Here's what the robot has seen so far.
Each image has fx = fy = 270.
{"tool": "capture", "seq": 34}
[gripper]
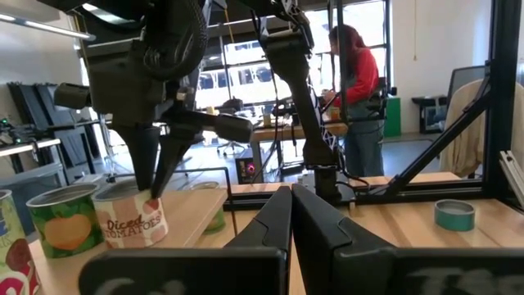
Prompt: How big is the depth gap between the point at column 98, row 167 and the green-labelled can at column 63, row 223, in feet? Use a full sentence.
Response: The range offset of the point at column 98, row 167 beyond the green-labelled can at column 63, row 223 is 11.7 ft.

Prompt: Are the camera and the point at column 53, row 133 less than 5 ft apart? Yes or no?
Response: no

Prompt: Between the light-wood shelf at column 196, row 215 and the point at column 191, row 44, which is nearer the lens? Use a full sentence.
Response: In the comparison between the point at column 191, row 44 and the light-wood shelf at column 196, row 215, the closer to the camera is the point at column 191, row 44.

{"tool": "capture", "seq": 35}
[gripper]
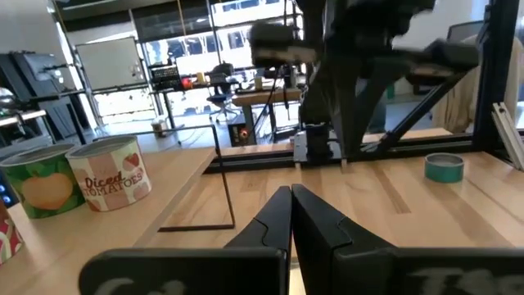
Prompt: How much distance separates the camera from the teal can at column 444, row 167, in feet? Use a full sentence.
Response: The camera sees the teal can at column 444, row 167 at a depth of 1.6 ft.

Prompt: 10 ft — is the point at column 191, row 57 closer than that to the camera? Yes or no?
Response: no

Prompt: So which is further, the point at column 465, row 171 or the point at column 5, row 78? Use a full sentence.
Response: Of the point at column 465, row 171 and the point at column 5, row 78, the one sitting further away is the point at column 5, row 78.

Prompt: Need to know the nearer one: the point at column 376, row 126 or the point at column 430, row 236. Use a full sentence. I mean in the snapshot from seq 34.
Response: The point at column 376, row 126 and the point at column 430, row 236 differ in depth, and the closer of them is the point at column 430, row 236.

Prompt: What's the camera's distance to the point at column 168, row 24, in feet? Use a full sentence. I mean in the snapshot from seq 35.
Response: The depth of the point at column 168, row 24 is 12.8 ft.

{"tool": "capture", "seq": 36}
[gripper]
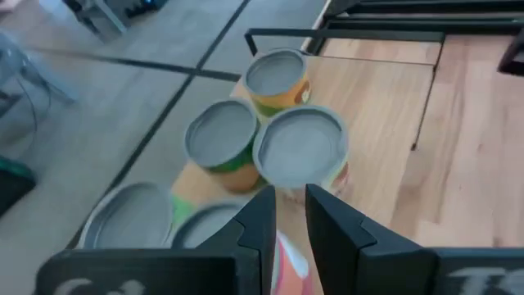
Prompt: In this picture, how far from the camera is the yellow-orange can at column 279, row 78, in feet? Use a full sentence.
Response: The yellow-orange can at column 279, row 78 lies at roughly 0.8 ft from the camera.

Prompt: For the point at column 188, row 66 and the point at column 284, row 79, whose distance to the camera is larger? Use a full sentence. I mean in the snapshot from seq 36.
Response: Of the two, the point at column 188, row 66 and the point at column 284, row 79, the farther is the point at column 188, row 66.

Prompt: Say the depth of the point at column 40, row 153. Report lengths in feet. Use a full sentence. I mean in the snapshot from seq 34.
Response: Looking through the camera, the point at column 40, row 153 is about 10.0 ft away.

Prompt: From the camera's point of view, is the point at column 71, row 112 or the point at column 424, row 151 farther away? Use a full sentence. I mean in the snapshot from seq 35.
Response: Of the point at column 424, row 151 and the point at column 71, row 112, the more remote from the camera is the point at column 71, row 112.

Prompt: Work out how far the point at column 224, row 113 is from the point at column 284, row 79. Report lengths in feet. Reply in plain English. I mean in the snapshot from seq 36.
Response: Straight-line distance, the point at column 224, row 113 to the point at column 284, row 79: 0.2 ft.

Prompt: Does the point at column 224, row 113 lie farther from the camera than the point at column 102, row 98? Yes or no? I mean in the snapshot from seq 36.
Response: no

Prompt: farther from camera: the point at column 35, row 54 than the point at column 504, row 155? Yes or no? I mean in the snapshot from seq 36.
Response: yes

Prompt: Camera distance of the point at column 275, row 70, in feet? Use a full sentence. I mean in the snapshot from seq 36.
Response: Along the camera's viewing axis, the point at column 275, row 70 is 0.9 ft out.

